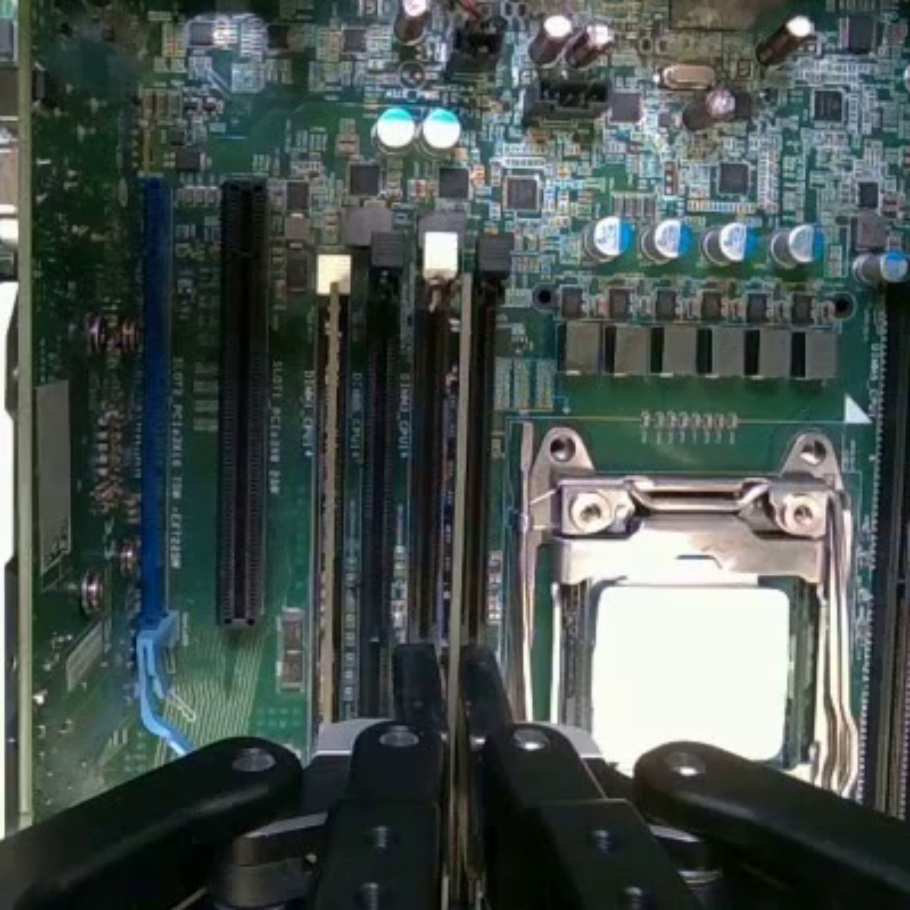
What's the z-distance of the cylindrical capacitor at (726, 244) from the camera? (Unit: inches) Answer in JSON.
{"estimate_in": 7.3}
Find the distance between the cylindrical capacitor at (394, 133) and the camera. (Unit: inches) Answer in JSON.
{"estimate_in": 7.1}
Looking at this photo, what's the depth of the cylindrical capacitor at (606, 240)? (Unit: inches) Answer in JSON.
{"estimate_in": 7.2}
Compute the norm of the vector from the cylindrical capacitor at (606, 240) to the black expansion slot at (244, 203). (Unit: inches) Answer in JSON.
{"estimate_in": 2.9}
